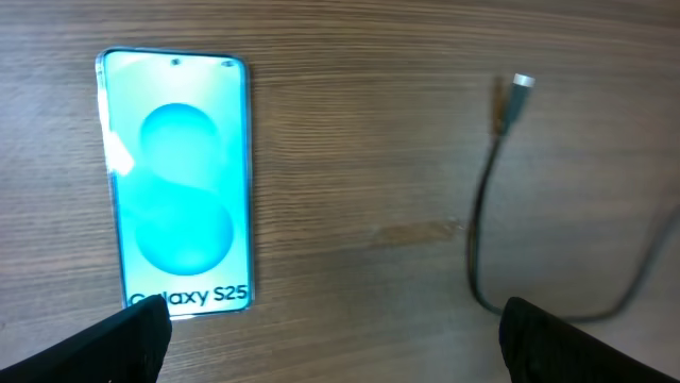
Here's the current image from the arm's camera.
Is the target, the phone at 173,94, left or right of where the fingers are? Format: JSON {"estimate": "left"}
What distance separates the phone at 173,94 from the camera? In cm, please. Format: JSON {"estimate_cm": 17.6}
